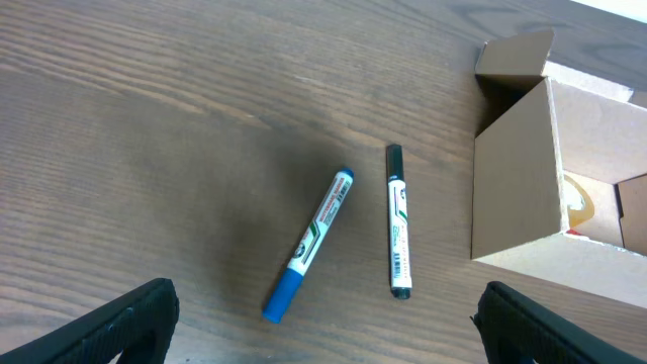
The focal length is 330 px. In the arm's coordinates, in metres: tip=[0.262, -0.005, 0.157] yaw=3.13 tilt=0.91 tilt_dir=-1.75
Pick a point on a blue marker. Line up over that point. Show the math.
Blue marker: pixel (288, 284)
Going straight down, the gripper lands at: (278, 320)
Gap right in the image ≈ 0.006 m
Gap up in the image ≈ 0.025 m
Image right, in the arm's axes = (cos(yaw), sin(yaw)) = (cos(3.13), sin(3.13)) = (-1.000, 0.012)
Image up, in the arm's axes = (-sin(yaw), cos(yaw)) = (-0.012, -1.000)
Move = gap right × image right + gap up × image up = 0.006 × (-1.000, 0.012) + 0.025 × (-0.012, -1.000) = (-0.006, -0.025) m
New position = tip + move = (0.262, -0.005) + (-0.006, -0.025) = (0.256, -0.030) m
Distance to move = √((-0.006)² + (-0.025)²) = 0.026 m
Lined up before the move (within 0.02 m)? 0.026 ≥ 0.02, so no
